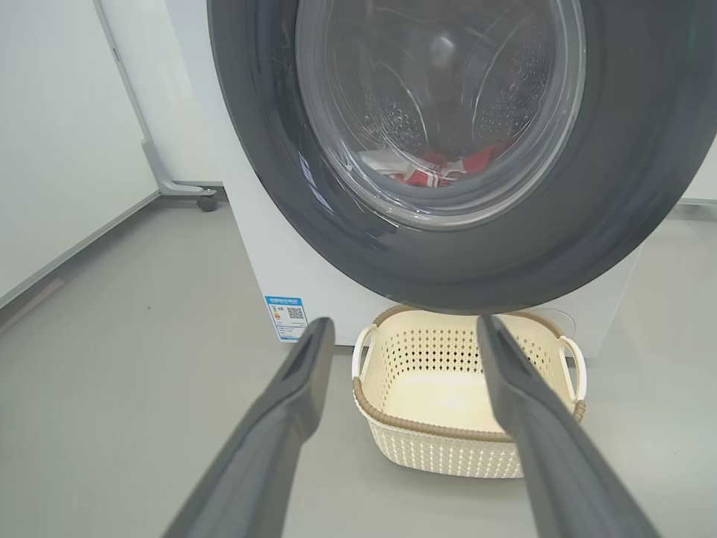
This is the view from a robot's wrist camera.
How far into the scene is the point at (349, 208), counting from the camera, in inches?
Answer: 18.0 in or so.
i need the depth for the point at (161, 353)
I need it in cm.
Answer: 74.4 cm from the camera.
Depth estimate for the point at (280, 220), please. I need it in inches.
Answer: Somewhere near 21.1 in.
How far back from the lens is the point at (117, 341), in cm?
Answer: 78.3 cm.
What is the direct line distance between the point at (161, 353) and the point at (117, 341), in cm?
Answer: Looks like 11.5 cm.
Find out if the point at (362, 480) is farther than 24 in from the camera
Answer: No
